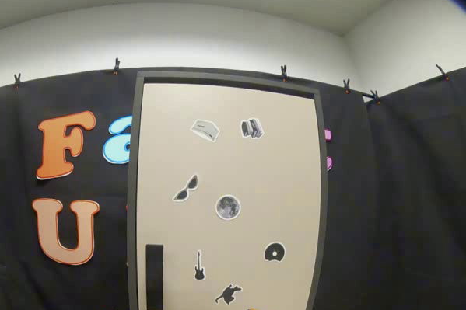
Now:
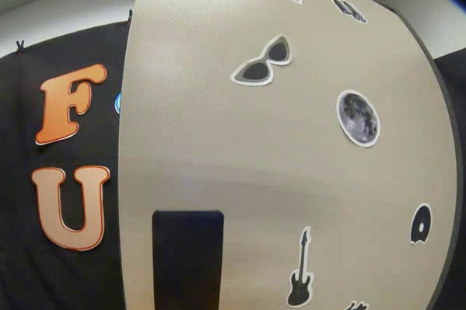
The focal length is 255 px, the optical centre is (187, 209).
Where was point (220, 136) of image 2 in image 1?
[172, 220]
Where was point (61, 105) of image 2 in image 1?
[57, 146]
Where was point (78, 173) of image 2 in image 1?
[73, 205]
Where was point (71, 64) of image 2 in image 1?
[66, 107]
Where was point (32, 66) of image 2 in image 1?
[29, 102]
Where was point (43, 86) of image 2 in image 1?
[41, 126]
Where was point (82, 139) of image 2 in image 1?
[76, 177]
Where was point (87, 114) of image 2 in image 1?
[80, 157]
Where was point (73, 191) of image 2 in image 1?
[69, 219]
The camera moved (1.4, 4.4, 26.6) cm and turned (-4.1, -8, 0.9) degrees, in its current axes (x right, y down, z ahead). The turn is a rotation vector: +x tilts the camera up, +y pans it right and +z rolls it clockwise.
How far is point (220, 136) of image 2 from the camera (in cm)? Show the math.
In image 1: (172, 220)
Lens distortion: too large to triangulate
Depth by eye ≈ 15.5 cm
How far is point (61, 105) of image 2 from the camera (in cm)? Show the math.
In image 1: (57, 146)
Lens distortion: too large to triangulate
Depth by eye ≈ 73.6 cm
